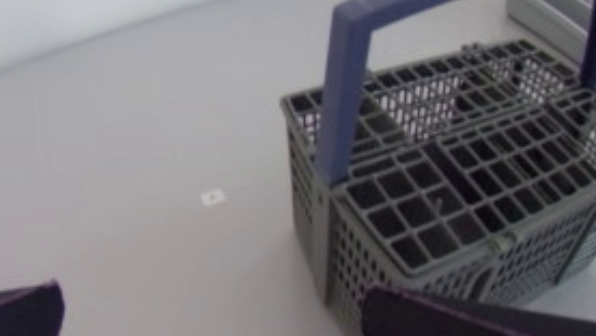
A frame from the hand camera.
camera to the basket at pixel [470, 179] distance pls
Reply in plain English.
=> The camera sees the basket at pixel [470, 179] at a depth of 243 mm.
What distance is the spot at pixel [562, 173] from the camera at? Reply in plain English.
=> The depth of the spot at pixel [562, 173] is 246 mm.
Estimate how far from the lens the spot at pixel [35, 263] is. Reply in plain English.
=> Seen from the camera, the spot at pixel [35, 263] lies at a depth of 352 mm.
